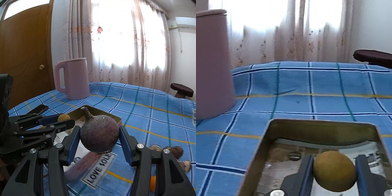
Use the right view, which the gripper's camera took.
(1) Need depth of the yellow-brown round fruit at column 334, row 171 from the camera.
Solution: 9.6 centimetres
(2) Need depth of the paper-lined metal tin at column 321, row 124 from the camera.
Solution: 24.7 centimetres
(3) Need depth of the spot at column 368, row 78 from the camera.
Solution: 43.1 centimetres
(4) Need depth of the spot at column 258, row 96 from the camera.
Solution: 42.6 centimetres
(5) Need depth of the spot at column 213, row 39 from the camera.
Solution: 32.0 centimetres
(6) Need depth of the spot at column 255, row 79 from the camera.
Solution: 46.0 centimetres
